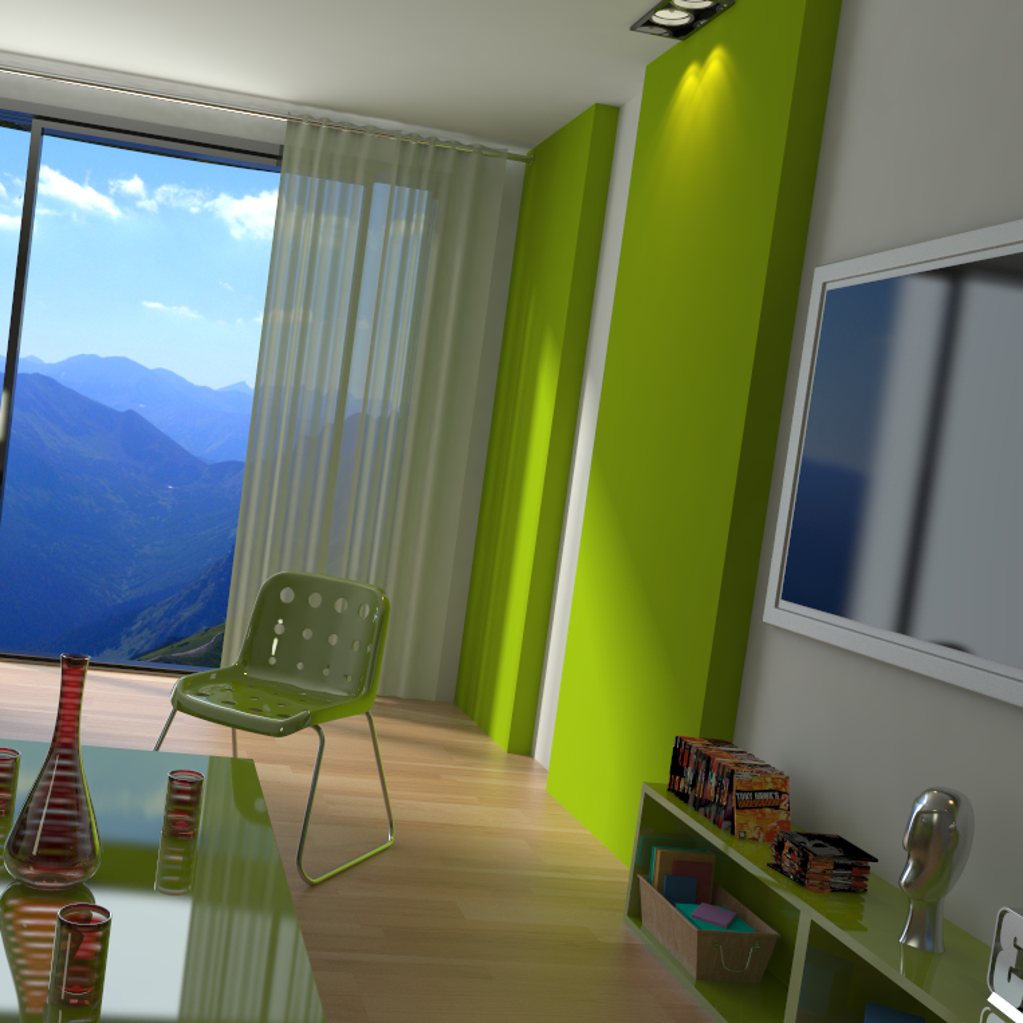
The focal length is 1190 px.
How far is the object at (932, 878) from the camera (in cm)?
221.0
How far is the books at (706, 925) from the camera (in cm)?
290.0
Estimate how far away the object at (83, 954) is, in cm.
167.4
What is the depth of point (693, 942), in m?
2.902
